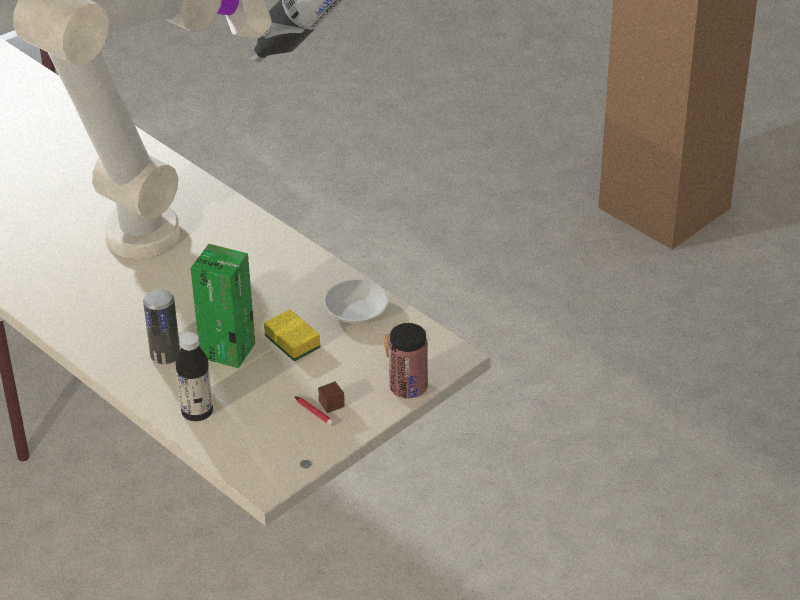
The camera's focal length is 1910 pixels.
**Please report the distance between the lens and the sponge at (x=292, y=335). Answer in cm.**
333

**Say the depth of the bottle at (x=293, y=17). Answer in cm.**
367

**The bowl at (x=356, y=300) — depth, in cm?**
344

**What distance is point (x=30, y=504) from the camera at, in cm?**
436

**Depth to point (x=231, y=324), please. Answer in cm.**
325

